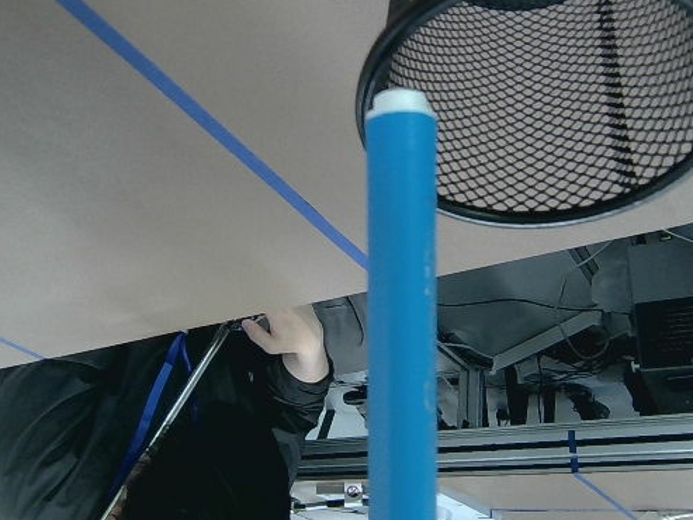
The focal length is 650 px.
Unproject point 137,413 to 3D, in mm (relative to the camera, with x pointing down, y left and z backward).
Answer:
(212, 289, -891)

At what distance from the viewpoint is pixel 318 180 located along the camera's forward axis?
35.3 cm

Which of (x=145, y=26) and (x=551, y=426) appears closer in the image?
(x=145, y=26)

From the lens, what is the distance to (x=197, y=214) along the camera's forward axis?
0.395m

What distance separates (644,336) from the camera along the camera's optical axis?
52.63 inches

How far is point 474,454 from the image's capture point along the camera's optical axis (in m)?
0.997

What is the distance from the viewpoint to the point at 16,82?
1.024ft

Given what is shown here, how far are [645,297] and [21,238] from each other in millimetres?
1275

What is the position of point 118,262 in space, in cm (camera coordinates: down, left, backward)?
(0.2, 16.1, -46.0)

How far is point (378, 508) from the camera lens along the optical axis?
116 millimetres

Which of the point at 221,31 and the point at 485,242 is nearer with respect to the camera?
the point at 221,31

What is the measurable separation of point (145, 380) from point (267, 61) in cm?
73.0

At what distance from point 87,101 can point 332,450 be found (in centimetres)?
94.7

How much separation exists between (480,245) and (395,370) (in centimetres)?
28.3

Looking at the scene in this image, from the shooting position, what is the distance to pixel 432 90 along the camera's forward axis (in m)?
0.209

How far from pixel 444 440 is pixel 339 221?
74.1cm

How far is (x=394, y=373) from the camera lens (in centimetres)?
11.2

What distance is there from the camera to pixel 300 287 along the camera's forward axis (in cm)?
45.9

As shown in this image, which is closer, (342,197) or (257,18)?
(257,18)

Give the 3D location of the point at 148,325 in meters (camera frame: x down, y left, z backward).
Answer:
(0.056, 0.169, -0.554)

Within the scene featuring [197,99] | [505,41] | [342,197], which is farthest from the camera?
[342,197]

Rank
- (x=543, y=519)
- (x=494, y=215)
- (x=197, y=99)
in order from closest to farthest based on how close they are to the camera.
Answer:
(x=494, y=215)
(x=197, y=99)
(x=543, y=519)
